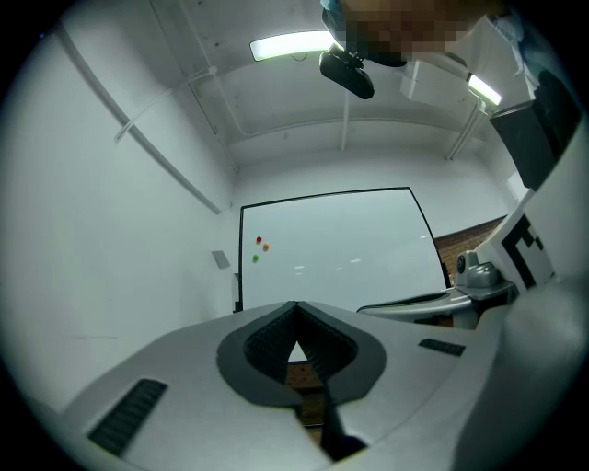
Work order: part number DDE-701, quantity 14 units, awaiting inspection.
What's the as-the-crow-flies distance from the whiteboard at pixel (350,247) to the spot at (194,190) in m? 1.43 m
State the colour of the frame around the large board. The frame around the board is black.
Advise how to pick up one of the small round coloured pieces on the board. Grip it gently by its edges and pull it straight off the board without scratching the surface.
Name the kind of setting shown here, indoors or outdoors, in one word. Indoors
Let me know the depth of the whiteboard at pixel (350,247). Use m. 0.69 m
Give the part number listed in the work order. The part number listed is DDE-701.
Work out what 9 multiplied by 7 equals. 9 multiplied by 7 equals 63.
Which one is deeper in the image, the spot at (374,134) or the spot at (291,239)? the spot at (374,134)
